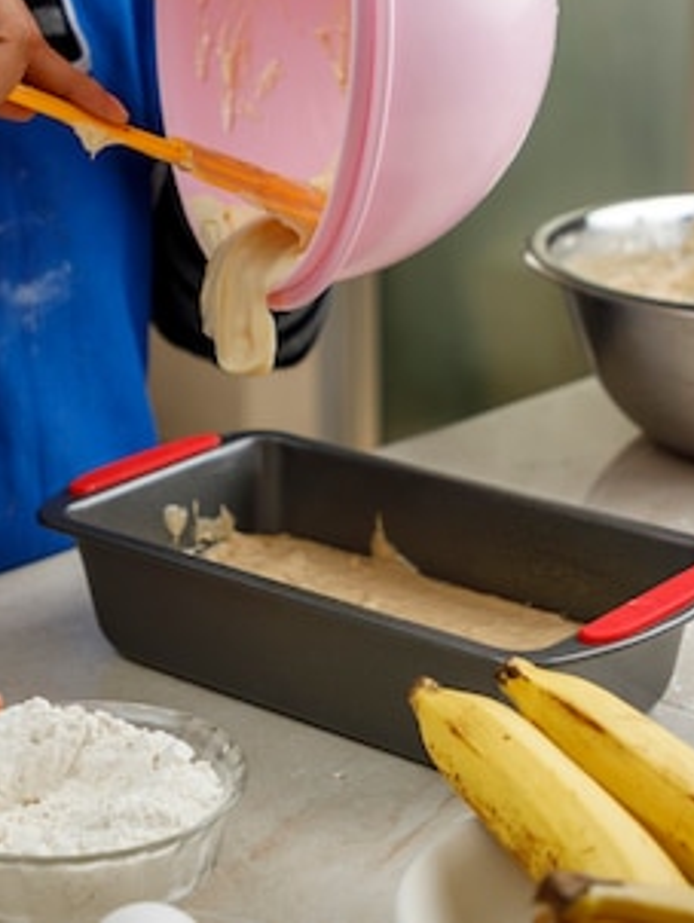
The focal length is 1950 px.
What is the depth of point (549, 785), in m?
0.811
